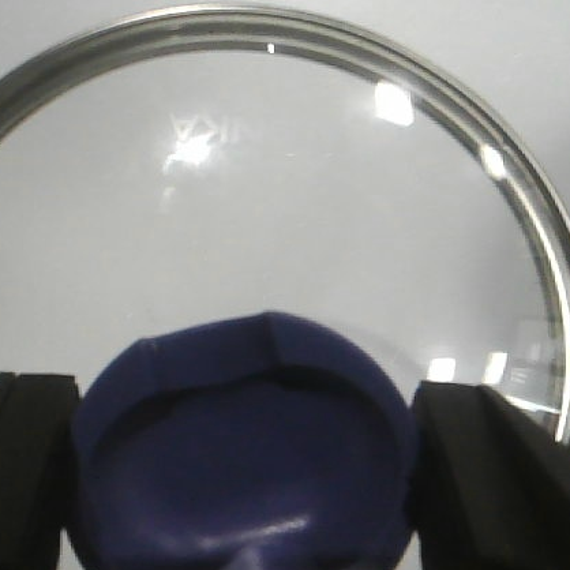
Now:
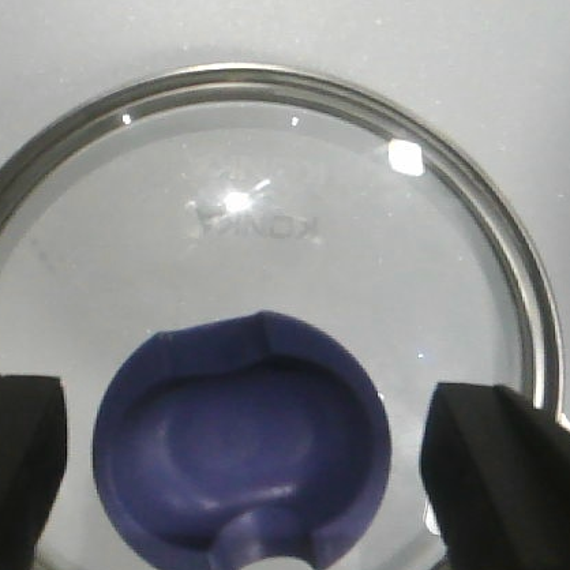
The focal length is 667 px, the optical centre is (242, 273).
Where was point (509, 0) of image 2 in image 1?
[437, 169]
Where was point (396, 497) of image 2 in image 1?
hidden
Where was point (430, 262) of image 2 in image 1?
[388, 332]
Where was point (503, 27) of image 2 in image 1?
[433, 186]
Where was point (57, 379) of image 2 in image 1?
on the gripper
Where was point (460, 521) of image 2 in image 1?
on the gripper
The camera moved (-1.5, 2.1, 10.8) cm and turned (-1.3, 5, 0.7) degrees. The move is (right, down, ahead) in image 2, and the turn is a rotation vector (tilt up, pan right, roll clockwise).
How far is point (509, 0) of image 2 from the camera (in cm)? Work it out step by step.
Match in image 1: (437, 169)
Lens distortion: small
Corrected for the turn = (437, 169) rotated by (1.3, -5, -0.7) degrees = (375, 154)
Parallax in y = 154 − 0 = 154 px
Pixels from centre = 154 − 273 = -119 px
Depth = (focal length × move down − pixels from centre × move ahead) / parallax = (667 × 2.1 − (-119) × 10.8) / 154 = (1400.7 − (-1285.2)) / 154 = 2685.9 / 154 = 17.4 cm
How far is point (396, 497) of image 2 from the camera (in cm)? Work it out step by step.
Match in image 1: hidden, so can't triangulate
Depth by eye ≈ 19.7 cm
